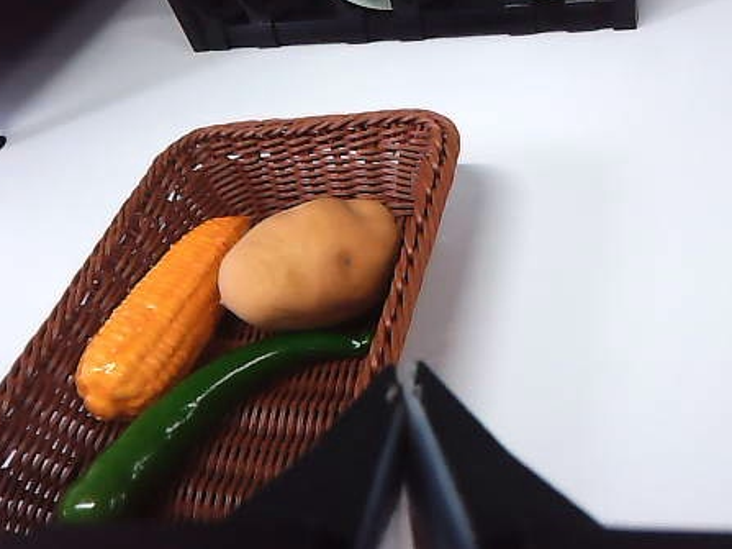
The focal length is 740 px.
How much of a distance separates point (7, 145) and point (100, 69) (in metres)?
0.117

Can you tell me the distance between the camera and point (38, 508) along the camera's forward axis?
361 millimetres

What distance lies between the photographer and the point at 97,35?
78.7 centimetres

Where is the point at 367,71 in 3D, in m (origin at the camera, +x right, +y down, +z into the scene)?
(0.001, -0.164, 0.590)

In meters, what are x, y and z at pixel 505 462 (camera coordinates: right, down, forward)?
(0.018, 0.024, 0.094)

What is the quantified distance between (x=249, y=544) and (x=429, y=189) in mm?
322

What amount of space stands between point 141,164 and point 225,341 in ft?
0.800

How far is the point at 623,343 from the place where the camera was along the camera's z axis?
0.354m

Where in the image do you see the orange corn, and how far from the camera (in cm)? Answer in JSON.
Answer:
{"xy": [166, 315], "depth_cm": 37.4}

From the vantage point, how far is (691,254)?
0.375 m

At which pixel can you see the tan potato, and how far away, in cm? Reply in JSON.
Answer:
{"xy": [308, 264], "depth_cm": 34.7}

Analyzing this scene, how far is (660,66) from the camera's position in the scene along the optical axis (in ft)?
1.594

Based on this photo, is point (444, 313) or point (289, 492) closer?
point (289, 492)

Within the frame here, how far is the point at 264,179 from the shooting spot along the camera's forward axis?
1.535 feet

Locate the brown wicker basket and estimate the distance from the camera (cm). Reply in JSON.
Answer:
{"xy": [49, 423], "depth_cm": 37.5}

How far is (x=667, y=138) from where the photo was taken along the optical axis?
43.8 centimetres

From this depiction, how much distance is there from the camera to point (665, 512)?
298mm

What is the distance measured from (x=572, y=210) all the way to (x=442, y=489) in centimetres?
35.5

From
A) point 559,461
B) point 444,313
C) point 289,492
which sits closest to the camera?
point 289,492

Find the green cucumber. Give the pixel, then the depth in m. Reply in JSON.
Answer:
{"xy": [207, 413], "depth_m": 0.356}

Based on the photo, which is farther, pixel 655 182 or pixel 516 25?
pixel 516 25
